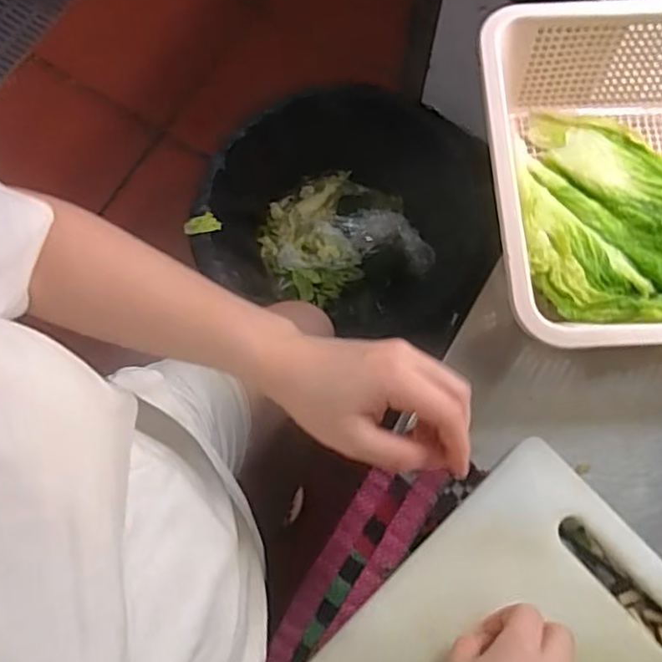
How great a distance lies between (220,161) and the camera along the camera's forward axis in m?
0.96

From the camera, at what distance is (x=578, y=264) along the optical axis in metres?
0.47

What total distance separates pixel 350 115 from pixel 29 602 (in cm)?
95.2

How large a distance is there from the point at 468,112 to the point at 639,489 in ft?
2.12

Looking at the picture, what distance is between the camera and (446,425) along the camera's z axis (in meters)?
0.37

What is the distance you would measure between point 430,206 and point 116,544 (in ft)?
3.22

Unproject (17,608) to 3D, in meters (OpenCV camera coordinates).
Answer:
(-0.098, 0.085, 0.213)

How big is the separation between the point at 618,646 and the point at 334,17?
143.0cm

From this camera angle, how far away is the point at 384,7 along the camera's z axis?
1444mm

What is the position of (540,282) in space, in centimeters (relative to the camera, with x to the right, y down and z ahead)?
(15.2, -3.8, 46.5)

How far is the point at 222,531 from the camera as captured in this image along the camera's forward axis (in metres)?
0.38

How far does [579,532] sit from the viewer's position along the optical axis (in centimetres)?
46.4

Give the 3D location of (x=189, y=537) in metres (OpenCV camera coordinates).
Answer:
(-0.074, 0.104, 0.352)

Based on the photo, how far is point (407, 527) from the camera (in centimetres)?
46.6

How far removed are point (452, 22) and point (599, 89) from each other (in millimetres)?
324

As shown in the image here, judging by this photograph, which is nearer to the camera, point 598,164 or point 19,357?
point 19,357

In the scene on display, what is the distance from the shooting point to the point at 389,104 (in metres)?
1.00

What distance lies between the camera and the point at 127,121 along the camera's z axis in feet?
4.88

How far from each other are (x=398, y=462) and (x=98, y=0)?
158.0 centimetres
